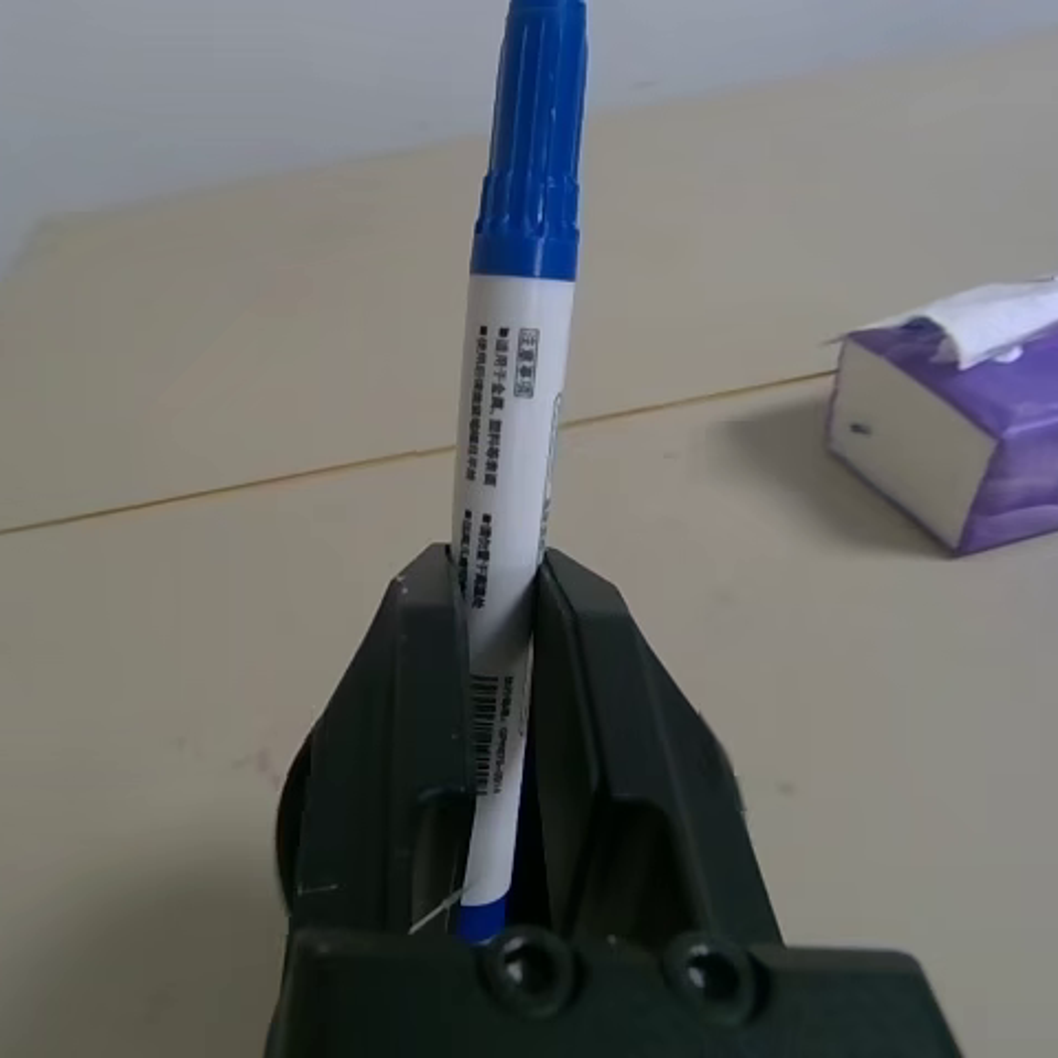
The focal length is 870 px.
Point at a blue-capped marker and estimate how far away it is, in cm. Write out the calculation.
Position in the image: (527, 225)
Edges: (456, 464), (549, 473)
Size in pixels = sqrt((549 - 456)^2 + (473 - 464)^2) = 93 px
Actual size: about 1.2 cm
Distance = focal length * actual size / size in pixels = 870 * 1.2 / 93 = 11.2 cm
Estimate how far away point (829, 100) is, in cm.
86.2
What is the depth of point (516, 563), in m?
0.117
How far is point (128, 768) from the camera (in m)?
0.325
